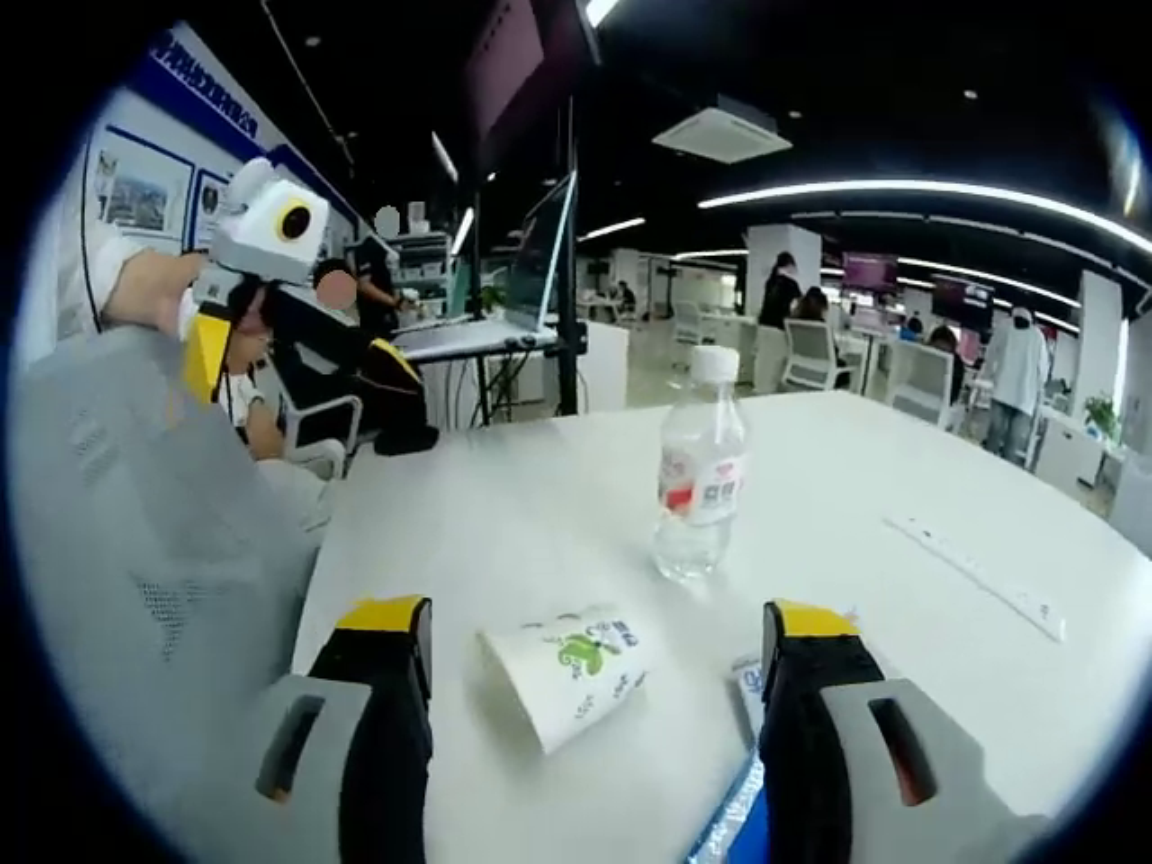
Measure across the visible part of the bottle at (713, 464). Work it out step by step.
Physical size ≈ 5.6 cm
Edges: (662, 460), (743, 467)
Apparent size = √((743 - 662)² + (467 - 460)²) = 81 px
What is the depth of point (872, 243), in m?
3.993
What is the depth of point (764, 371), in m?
3.304
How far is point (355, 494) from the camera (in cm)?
37.6
